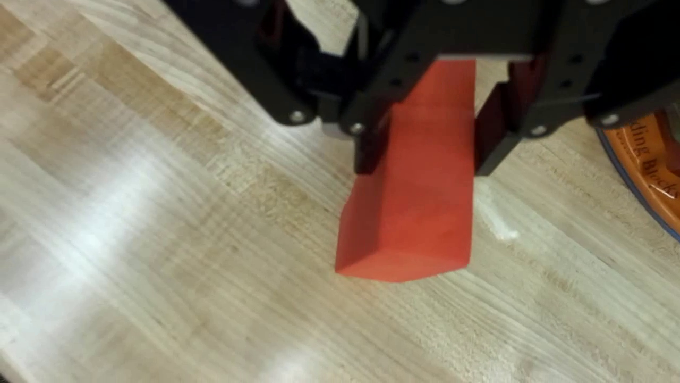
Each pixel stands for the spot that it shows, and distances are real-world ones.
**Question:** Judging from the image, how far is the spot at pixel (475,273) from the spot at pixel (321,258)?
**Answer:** 94 millimeters.

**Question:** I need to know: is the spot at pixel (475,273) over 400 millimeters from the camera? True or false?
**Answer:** False.

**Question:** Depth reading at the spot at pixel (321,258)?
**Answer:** 227 millimeters.

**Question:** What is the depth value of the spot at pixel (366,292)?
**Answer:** 226 millimeters.

